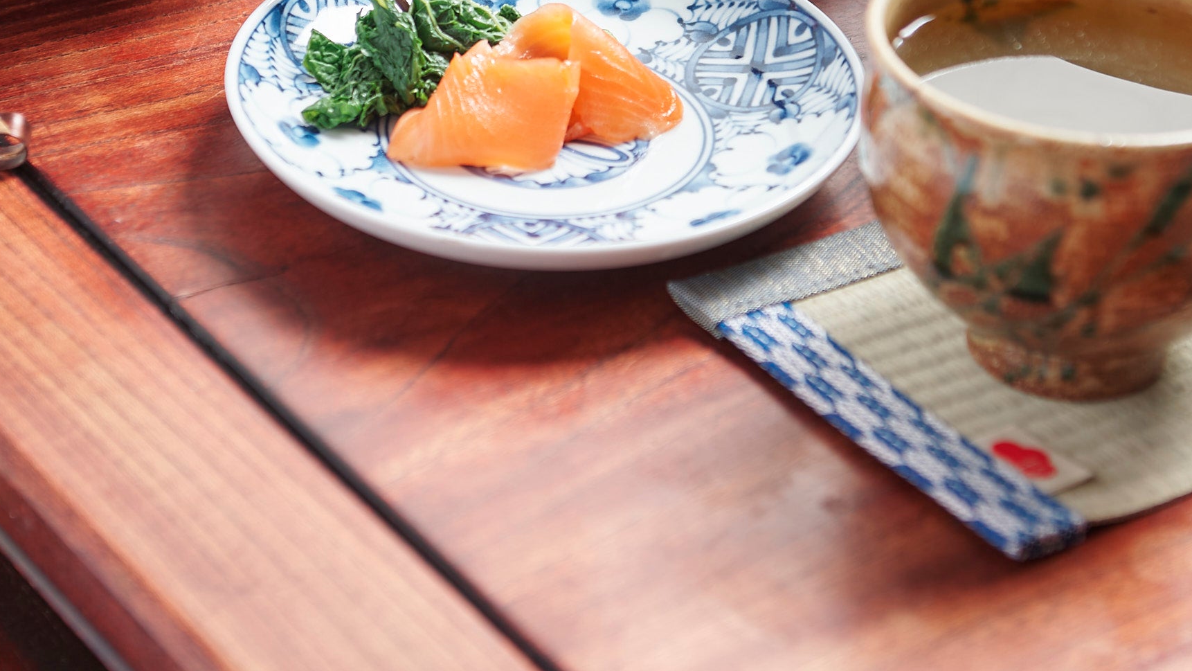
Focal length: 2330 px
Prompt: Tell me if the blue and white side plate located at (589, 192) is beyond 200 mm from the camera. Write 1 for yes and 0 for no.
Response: 1

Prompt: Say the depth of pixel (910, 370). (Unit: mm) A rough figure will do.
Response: Pixel (910, 370) sits about 508 mm away.

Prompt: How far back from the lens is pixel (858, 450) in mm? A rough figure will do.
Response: I'd estimate 498 mm.

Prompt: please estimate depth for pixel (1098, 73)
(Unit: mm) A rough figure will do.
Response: Somewhere near 509 mm.

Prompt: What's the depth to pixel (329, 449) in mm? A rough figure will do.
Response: It's roughly 495 mm from the lens.

